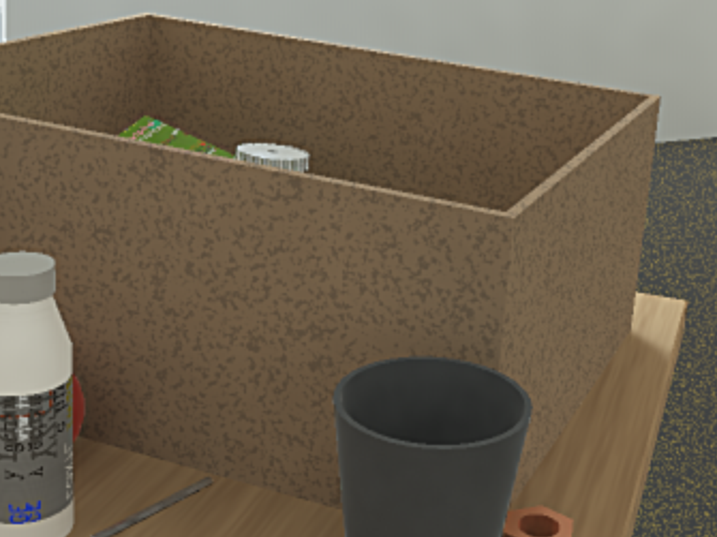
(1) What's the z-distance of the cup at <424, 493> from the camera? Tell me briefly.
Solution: 50.9 cm.
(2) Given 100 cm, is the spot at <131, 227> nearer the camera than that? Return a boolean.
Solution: true
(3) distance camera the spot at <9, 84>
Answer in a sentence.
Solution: That's 83.8 cm.
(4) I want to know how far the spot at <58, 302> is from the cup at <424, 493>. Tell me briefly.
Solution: Estimated: 26.2 cm.
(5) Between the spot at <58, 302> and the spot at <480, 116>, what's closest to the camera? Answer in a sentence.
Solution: That would be the spot at <58, 302>.
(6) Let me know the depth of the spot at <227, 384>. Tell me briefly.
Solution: 65.0 cm.
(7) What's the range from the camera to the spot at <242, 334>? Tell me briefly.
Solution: 63.7 cm or so.
